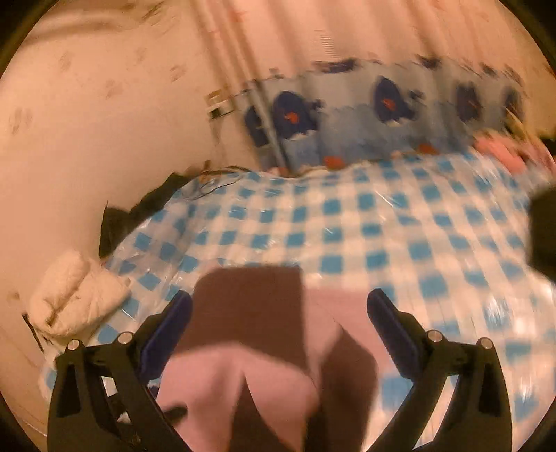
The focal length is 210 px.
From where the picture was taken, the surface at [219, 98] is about 95.8 cm away.
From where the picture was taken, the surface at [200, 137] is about 110.7 cm away.
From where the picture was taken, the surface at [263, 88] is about 78.4 cm away.
